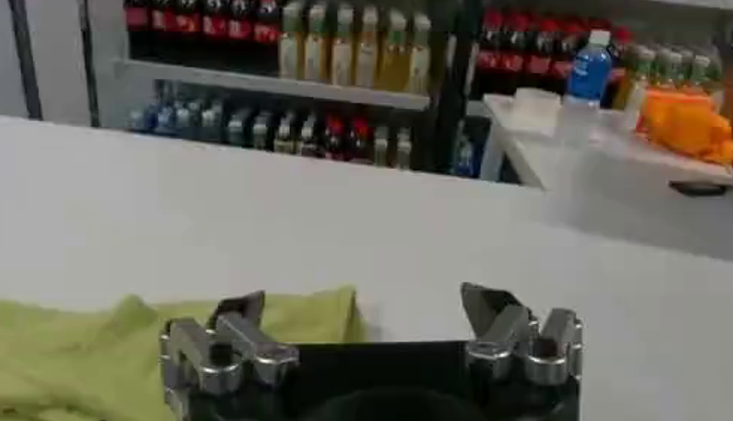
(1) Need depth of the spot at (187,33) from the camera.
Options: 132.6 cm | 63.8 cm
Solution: 132.6 cm
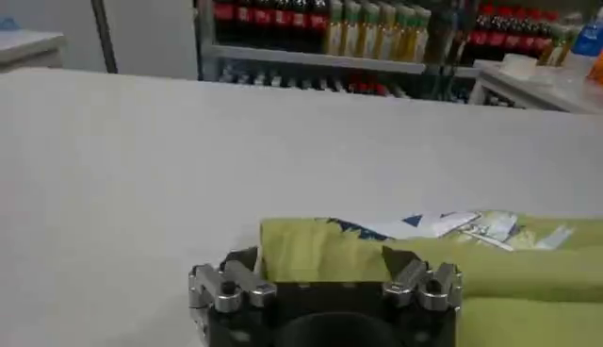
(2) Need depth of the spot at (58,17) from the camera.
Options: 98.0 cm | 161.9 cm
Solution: 161.9 cm
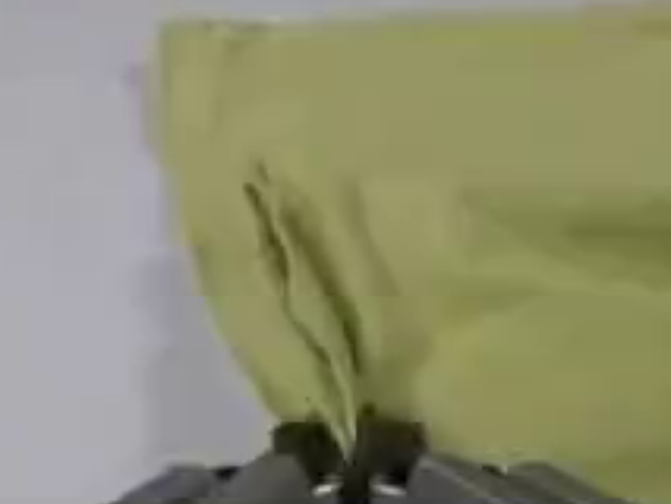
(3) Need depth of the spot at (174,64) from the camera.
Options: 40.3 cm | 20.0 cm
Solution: 40.3 cm
